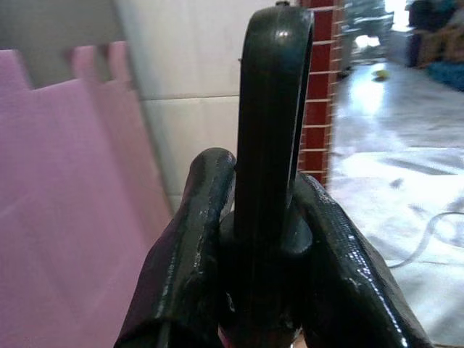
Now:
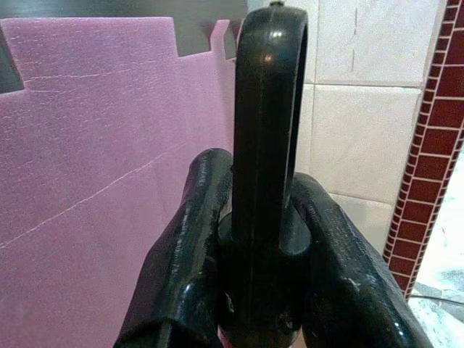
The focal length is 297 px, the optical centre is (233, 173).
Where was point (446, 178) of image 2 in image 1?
[325, 168]
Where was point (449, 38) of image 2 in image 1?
hidden
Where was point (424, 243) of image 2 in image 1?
hidden
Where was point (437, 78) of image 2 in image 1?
hidden
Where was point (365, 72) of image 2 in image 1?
hidden
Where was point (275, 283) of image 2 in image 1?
on the gripper
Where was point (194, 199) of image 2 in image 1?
on the gripper
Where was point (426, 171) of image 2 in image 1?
[311, 164]
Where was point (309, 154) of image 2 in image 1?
hidden
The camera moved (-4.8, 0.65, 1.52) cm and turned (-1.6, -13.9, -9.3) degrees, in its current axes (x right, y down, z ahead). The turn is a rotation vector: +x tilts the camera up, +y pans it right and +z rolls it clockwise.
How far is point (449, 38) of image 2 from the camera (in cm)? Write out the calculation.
In image 1: hidden, so can't triangulate
Estimated depth ~ 42.5 cm
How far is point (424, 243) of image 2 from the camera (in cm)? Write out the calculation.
In image 1: hidden, so can't triangulate
Estimated depth ~ 60.1 cm
